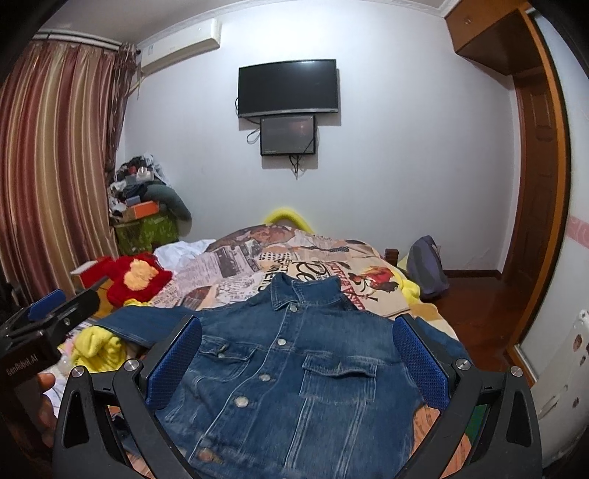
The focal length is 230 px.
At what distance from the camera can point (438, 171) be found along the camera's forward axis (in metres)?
1.440

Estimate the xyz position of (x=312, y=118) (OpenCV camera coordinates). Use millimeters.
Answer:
(107, -905, 1385)

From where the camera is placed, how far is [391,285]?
2.121 feet

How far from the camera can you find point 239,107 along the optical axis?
4.637 ft

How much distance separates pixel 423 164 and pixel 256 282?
1.523 metres

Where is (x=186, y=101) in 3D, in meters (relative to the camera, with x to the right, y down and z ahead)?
(-0.957, -1.283, 1.485)

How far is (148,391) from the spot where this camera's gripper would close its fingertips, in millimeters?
92

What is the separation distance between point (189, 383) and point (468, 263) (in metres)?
2.248

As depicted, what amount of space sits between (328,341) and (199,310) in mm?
364

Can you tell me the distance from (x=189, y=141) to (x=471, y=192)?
2436mm

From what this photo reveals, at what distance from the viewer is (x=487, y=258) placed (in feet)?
5.286

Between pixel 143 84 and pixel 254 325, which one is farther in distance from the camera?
pixel 143 84

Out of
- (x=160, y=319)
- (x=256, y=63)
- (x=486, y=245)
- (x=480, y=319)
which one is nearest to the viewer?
(x=160, y=319)

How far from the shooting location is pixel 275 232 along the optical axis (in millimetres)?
995

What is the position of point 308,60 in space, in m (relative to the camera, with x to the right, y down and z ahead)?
(0.085, -1.370, 1.216)

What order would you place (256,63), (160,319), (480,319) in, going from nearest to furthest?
(160,319)
(480,319)
(256,63)

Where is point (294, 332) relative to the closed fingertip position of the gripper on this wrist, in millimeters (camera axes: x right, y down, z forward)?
(-7, 143, 335)

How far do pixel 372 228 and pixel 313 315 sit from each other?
1345 millimetres

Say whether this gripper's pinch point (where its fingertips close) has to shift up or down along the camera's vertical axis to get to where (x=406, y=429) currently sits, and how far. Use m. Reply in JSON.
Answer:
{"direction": "down", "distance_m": 0.202}

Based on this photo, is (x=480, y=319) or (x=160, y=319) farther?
(x=480, y=319)

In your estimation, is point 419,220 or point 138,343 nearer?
point 138,343

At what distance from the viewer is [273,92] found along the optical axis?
1343 mm

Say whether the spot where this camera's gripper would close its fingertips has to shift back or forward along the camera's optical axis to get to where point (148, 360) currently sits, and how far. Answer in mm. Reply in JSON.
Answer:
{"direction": "back", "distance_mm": 61}

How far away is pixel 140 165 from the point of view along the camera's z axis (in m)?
1.570

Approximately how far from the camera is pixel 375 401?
251 mm

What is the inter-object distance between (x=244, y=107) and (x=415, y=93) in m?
1.311

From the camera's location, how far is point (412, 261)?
5.102 feet
